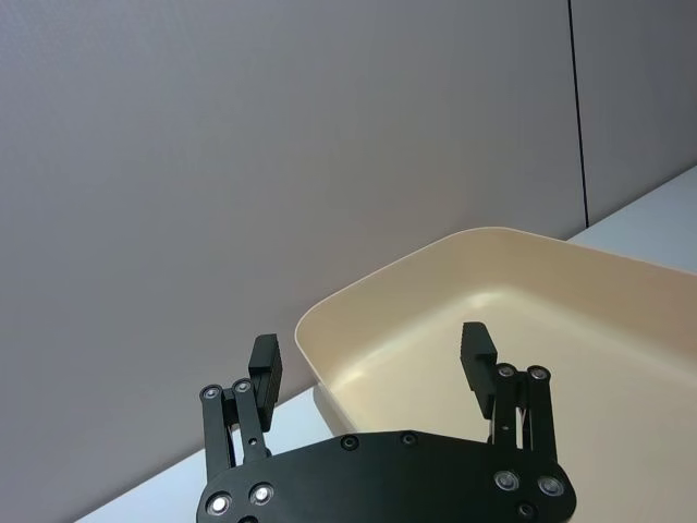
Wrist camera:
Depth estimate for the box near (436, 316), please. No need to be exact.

18 inches

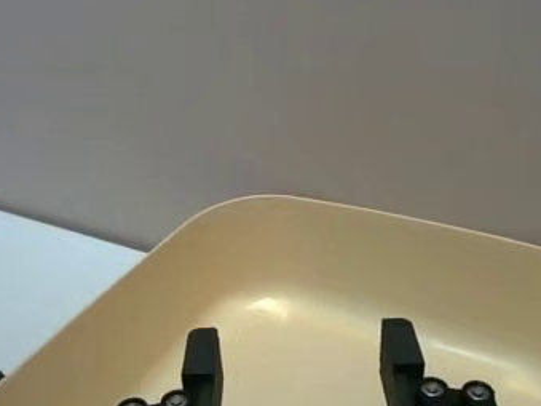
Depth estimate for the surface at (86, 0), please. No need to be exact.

15 inches

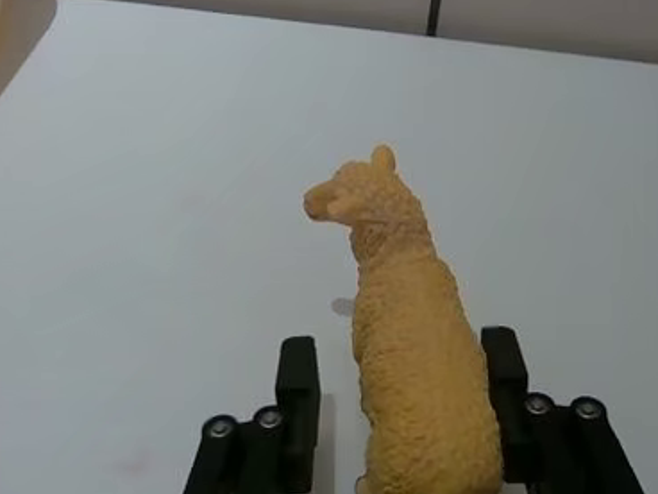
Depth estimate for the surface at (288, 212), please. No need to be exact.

10 inches

